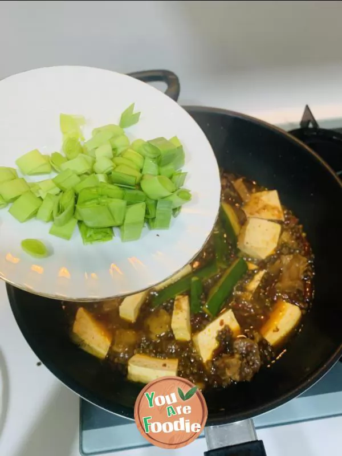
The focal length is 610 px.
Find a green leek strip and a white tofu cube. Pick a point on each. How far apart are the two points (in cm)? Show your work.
Green leek strip: pixel (184, 284), depth ≈ 56.7 cm
White tofu cube: pixel (212, 332), depth ≈ 54.4 cm
Gap in the image plane ≈ 4.7 cm
Depth gap = 56.7 − 54.4 = 2.3 cm
Straight-line distance = √(gap in the image plane² + depth gap²) = √(4.7² + 2.3²) = 5.2 cm
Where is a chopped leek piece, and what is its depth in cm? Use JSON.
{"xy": [133, 222], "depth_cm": 46.2}
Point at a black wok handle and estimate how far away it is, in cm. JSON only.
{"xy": [161, 78], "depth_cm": 58.1}
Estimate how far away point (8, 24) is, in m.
0.580
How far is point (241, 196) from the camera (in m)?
0.626
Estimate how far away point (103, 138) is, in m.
0.492
